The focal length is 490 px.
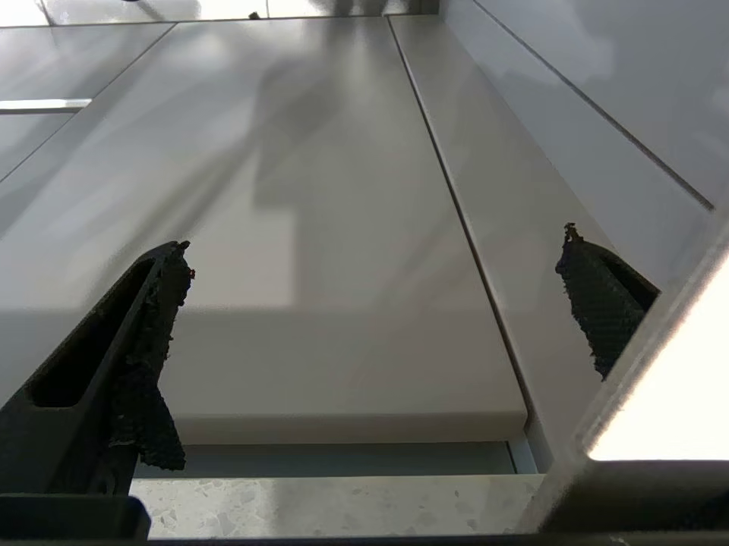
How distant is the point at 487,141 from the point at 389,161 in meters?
0.077

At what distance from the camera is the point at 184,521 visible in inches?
4.88

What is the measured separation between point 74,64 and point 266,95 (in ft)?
0.846

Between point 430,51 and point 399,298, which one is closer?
point 399,298

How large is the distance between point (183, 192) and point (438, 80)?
0.278 m

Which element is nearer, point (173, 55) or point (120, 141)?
point (120, 141)

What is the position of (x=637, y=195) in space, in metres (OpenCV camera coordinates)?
(0.127, -0.036, 0.236)

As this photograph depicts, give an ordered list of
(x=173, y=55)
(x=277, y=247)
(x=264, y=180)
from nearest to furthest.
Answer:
(x=277, y=247) < (x=264, y=180) < (x=173, y=55)

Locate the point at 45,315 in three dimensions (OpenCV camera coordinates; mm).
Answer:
(-147, 19, 211)

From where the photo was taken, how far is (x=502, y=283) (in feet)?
0.774

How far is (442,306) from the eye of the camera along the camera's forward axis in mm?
224

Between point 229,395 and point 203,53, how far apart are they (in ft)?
1.577

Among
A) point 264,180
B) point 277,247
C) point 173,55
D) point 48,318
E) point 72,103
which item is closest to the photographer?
point 48,318

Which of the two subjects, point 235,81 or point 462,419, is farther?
point 235,81

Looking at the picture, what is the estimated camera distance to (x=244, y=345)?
0.202 meters

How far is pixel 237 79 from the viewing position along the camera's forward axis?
0.466 m

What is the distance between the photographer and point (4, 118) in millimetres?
391

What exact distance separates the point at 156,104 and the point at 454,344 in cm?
35.3

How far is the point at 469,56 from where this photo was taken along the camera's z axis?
1.710ft

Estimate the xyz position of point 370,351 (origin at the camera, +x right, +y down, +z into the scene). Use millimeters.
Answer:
(2, 33, 203)

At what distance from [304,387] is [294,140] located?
0.224 metres

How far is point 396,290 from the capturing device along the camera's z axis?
233 mm

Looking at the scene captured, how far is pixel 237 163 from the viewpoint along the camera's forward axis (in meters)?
0.329
